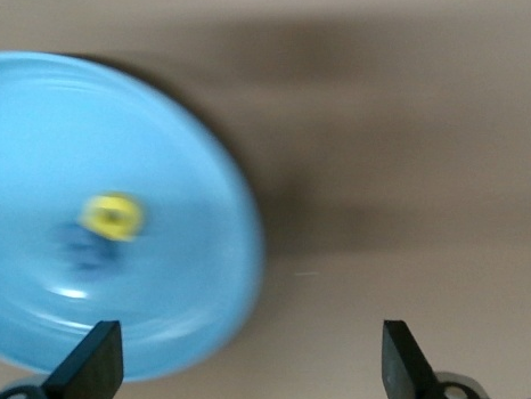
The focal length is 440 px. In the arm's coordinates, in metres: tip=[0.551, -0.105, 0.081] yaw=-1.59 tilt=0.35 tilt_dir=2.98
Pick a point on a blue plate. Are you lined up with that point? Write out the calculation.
Blue plate: at (25, 136)
Going straight down, the gripper lands at: (270, 209)
Offset right in the picture ≈ -0.125 m
Offset up in the picture ≈ 0.045 m
Picture right, in the arm's axes = (cos(yaw), sin(yaw)) = (cos(-1.59), sin(-1.59)) = (-0.019, -1.000)
Picture up, in the arm's axes = (-sin(yaw), cos(yaw)) = (1.000, -0.019)
Move = offset right × picture right + offset up × picture up = -0.125 × (-0.019, -1.000) + 0.045 × (1.000, -0.019) = (0.047, 0.124) m
Goal = tip + move = (0.551, -0.105) + (0.047, 0.124) = (0.598, 0.019) m
Distance to move = √(0.047² + 0.124²) = 0.133 m
Lined up (within 0.02 m)? 0.133 ≥ 0.02, so no
